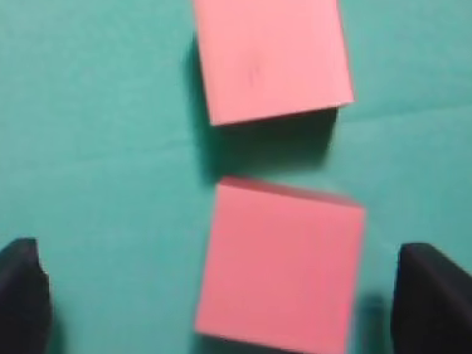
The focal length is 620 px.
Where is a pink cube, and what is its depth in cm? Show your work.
Location: (280, 276)
Edges: (208, 256), (355, 279)
Size in pixels = √((355 − 208)² + (279 − 256)²) = 149 px
Physical size ≈ 3.0 cm
Depth = focal length × physical size ÷ size in pixels = 620 × 3.0 ÷ 149 = 12.5 cm
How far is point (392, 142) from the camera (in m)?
0.15
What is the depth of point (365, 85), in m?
0.15
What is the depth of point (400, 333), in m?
0.11
